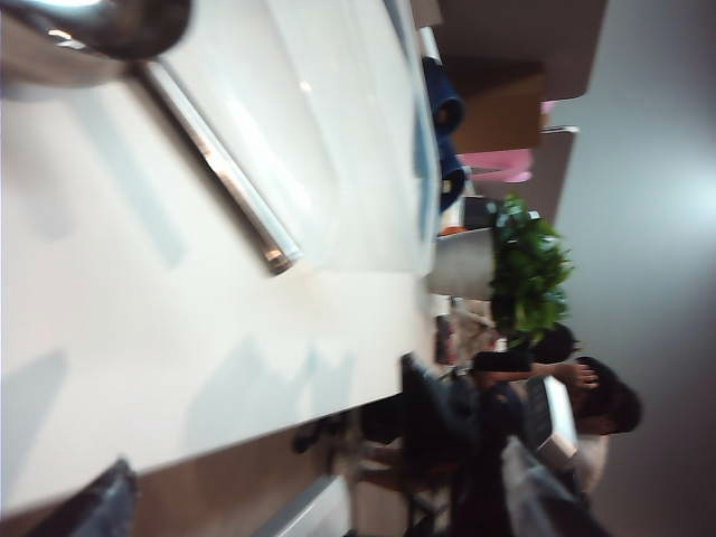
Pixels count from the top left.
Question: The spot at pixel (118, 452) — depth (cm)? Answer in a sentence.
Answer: The range from the camera to the spot at pixel (118, 452) is 24.4 cm.

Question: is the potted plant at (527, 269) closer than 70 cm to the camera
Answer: No

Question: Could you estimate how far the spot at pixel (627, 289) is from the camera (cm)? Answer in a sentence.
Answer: The distance between the lens and the spot at pixel (627, 289) is 332.7 cm.

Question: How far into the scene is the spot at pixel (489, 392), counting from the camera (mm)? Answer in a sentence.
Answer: The distance between the lens and the spot at pixel (489, 392) is 427 mm.

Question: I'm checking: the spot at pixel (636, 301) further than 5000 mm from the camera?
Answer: No

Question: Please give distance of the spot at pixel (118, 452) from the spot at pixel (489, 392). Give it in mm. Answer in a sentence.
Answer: Going straight from the spot at pixel (118, 452) to the spot at pixel (489, 392) covers 289 mm.

